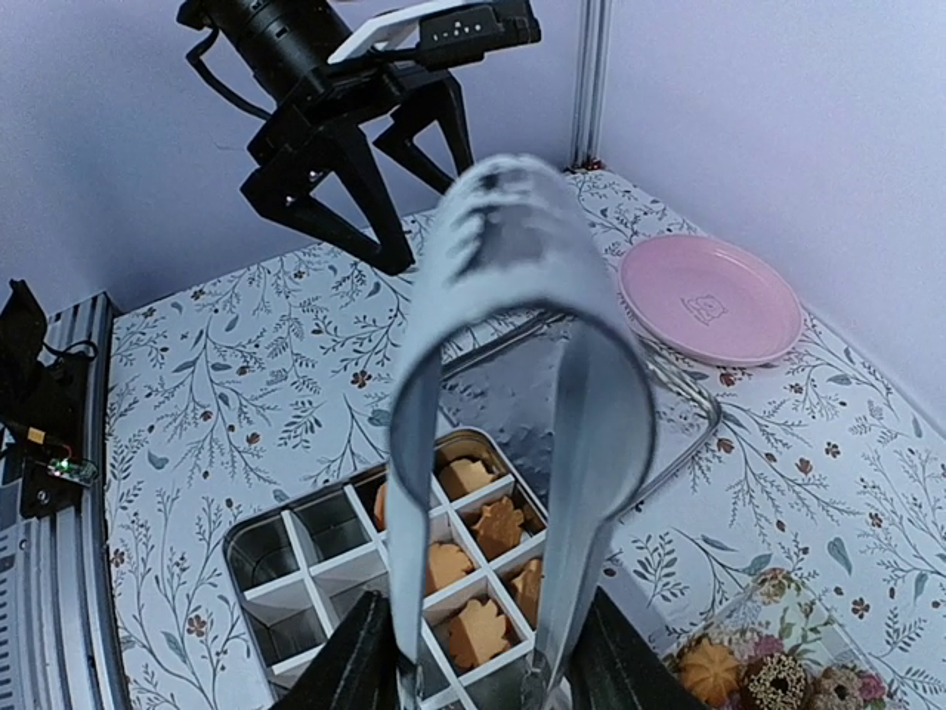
the flowered tray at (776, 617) ahead of fingertips along the gripper's axis - 98 millimeters
end effector centering move for the flowered tray - 199 millimeters to the right and 183 millimeters down
